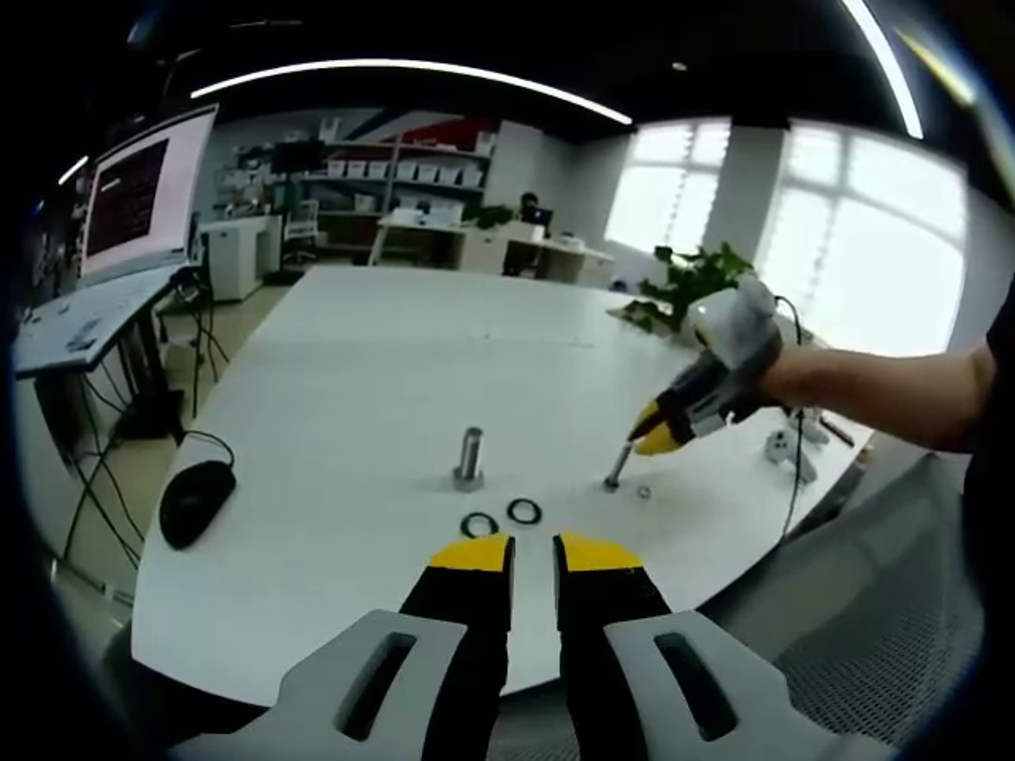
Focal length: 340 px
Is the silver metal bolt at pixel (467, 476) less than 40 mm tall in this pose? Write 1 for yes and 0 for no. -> 0
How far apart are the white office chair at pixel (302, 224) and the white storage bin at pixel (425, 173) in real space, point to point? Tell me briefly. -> I get 2093 mm.
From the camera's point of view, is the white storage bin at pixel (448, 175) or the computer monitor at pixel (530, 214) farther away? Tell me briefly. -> It would be the white storage bin.
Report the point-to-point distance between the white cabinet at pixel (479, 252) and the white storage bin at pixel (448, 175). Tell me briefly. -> That's roughly 2706 mm.
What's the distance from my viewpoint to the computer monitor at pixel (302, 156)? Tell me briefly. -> 2421 mm.
